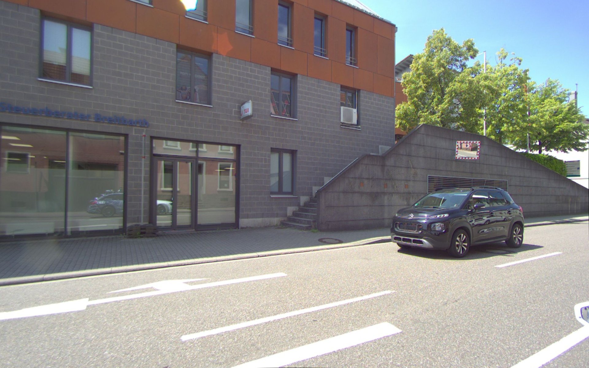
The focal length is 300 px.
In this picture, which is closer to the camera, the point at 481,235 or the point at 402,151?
the point at 481,235

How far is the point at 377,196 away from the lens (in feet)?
38.7

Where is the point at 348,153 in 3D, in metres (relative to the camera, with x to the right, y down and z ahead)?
(2.36, -1.43, 13.68)

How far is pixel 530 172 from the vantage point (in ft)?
61.3

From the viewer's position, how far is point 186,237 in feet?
28.5

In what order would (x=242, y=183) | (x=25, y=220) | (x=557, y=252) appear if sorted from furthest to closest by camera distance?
1. (x=242, y=183)
2. (x=25, y=220)
3. (x=557, y=252)

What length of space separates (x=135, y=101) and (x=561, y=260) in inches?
456

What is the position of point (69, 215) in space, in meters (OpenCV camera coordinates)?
(-6.48, 0.81, 8.61)

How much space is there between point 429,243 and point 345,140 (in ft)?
21.3

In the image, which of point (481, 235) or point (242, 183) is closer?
point (481, 235)

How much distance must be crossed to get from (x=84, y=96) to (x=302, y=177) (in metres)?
7.62

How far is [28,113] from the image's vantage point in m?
7.94

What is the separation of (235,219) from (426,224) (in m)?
6.59

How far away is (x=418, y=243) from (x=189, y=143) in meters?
7.99

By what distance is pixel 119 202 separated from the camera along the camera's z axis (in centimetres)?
925

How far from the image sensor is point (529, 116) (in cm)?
2157

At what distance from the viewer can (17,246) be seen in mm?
7005

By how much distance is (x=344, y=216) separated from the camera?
35.8 feet

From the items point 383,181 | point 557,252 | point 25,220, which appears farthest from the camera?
point 383,181

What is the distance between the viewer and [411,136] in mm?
12888

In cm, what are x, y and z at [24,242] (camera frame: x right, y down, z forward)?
(-667, 131, 739)

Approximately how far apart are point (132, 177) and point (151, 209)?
1.13 meters

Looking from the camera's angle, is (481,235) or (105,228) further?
(105,228)
